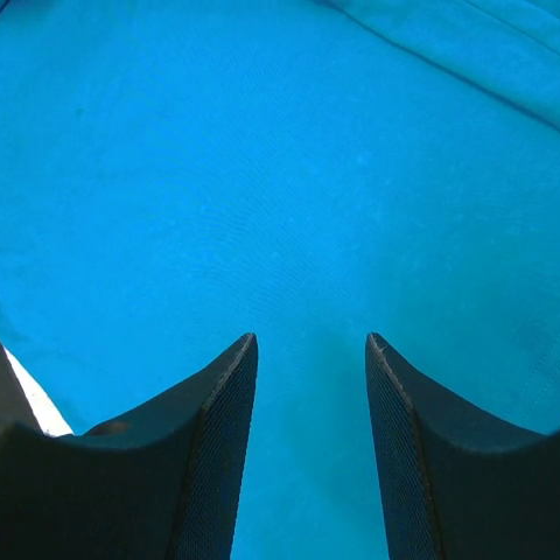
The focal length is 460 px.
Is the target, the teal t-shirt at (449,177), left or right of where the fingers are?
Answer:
Right.
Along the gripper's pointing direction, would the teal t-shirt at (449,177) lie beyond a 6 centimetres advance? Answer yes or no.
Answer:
Yes.
